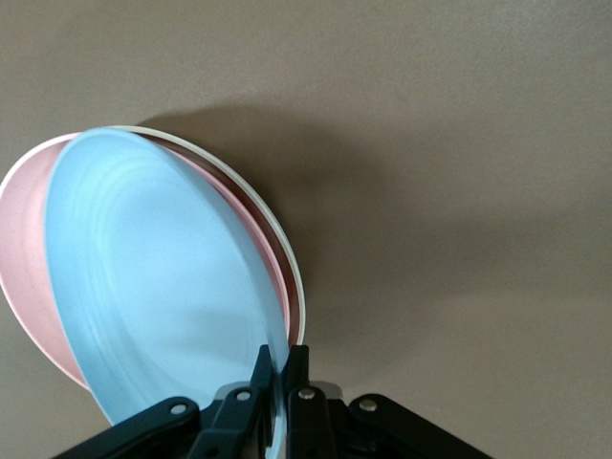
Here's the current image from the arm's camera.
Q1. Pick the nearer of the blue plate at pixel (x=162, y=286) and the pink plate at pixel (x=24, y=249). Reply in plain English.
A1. Checking the blue plate at pixel (x=162, y=286) against the pink plate at pixel (x=24, y=249), the one with less depth is the blue plate.

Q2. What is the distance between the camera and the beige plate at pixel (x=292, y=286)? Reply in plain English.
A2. The beige plate at pixel (x=292, y=286) is at a depth of 0.197 m.

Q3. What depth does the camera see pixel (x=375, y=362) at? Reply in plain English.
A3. The range from the camera to pixel (x=375, y=362) is 0.241 m.

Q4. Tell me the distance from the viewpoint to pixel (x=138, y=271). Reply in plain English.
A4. Pixel (x=138, y=271) has a depth from the camera of 0.214 m.

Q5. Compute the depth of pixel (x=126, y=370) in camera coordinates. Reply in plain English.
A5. The distance from the camera to pixel (x=126, y=370) is 0.230 m.

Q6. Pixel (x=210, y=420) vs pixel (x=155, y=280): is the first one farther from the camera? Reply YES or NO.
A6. NO

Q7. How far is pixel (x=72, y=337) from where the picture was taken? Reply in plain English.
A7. The distance from the camera to pixel (x=72, y=337) is 0.229 m.

